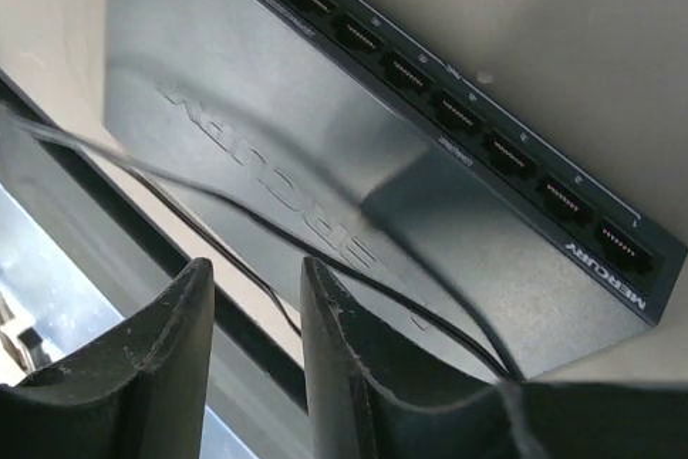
> How far to the left or right of where the gripper is pointing is the thin black lead seen at x=171, y=182 (cm)? Format: JSON Count right as positive.
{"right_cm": -3.2}
> After a 10 cm push forward along its pointing axis, is the end effector still shy of the thin black lead seen at x=171, y=182? Format: JSON
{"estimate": false}
